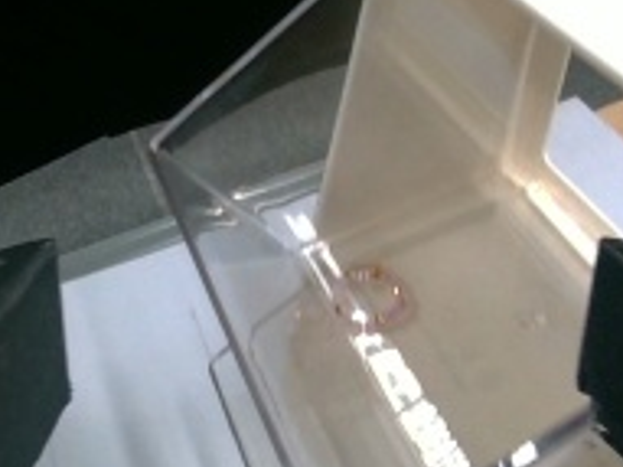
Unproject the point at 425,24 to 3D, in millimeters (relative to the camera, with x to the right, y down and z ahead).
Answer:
(34, -63, 217)

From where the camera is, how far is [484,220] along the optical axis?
0.879 feet

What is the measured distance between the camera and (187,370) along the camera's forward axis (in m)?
0.378

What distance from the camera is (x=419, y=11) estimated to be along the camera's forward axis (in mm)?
213

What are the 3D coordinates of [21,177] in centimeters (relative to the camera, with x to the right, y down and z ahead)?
(-50.6, -9.6, 120.0)

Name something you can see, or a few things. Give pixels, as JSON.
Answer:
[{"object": "small pinkish ring", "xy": [383, 295]}]

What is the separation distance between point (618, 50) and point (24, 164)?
1.176m

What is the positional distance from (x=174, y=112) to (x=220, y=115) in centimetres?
106.6

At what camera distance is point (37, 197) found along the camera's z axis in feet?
4.061

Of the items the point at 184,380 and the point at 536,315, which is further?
the point at 184,380

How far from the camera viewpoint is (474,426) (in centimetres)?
21.7

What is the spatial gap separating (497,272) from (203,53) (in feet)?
3.247

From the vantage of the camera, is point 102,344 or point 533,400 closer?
point 533,400

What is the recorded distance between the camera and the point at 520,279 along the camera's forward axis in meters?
0.250

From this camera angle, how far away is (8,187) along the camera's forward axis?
1.242 metres

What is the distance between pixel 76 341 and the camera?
39.2cm

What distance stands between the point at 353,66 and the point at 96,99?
1.011 metres

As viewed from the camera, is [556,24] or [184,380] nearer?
[556,24]
